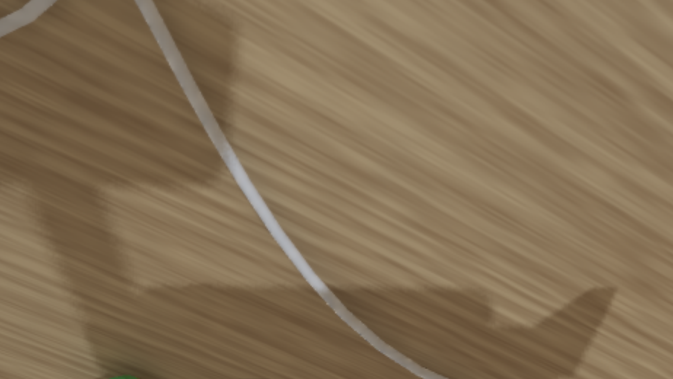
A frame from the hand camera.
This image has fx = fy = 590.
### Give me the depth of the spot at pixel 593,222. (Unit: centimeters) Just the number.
16.4

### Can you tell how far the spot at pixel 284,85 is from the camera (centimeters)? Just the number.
15.2

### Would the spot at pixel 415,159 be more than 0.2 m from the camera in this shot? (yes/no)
No.

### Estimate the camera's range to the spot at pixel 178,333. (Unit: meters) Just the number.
0.205

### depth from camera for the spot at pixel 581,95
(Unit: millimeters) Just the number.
144

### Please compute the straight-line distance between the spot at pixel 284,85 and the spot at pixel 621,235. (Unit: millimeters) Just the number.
105

